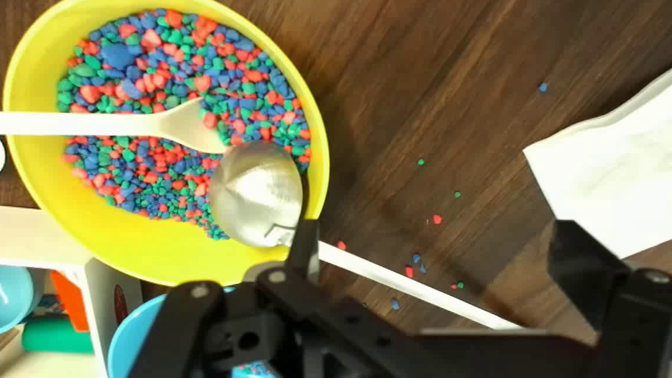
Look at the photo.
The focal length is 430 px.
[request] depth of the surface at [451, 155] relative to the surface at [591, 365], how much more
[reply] That's about 223 mm.
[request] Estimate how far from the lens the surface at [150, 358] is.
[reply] About 87 mm from the camera.
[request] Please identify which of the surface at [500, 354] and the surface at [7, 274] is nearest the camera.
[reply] That would be the surface at [500, 354].
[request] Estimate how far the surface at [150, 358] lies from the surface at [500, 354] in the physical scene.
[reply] Looks like 70 mm.
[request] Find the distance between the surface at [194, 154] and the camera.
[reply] The surface at [194, 154] sits about 285 mm away.
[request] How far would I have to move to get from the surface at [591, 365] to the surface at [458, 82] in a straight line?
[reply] Looks like 227 mm.
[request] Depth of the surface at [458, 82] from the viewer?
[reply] Somewhere near 275 mm.
